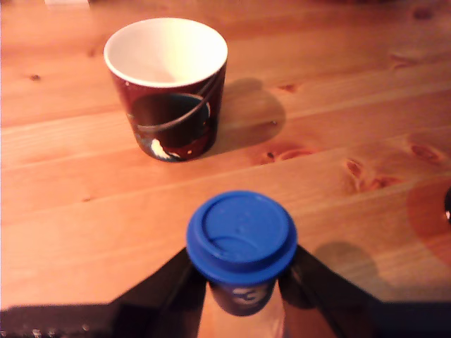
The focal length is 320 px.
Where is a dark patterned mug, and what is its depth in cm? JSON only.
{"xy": [166, 63], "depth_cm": 26.2}
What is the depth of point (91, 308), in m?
0.058
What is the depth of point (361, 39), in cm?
39.3
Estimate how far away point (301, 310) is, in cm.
9.3
